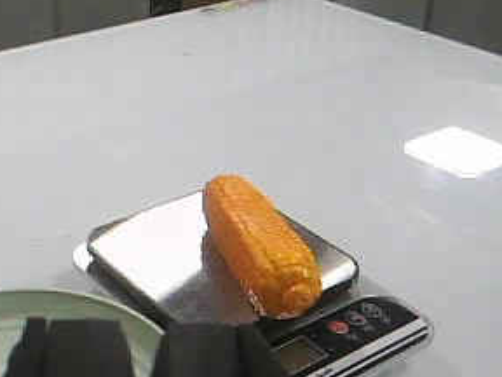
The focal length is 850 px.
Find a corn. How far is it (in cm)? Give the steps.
Pixel: (264, 250)
Opposite edges: (227, 265), (289, 225)
Apparent size = sqrt((289 - 227)^2 + (265 - 225)^2) = 74 px
True size ≈ 4.4 cm
Depth = focal length * true size / apparent size = 850 * 4.4 / 74 = 50.5 cm
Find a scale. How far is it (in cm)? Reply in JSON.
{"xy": [154, 259], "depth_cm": 54.7}
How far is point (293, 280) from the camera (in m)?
0.47
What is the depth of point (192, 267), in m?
0.54
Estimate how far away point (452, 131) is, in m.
0.80
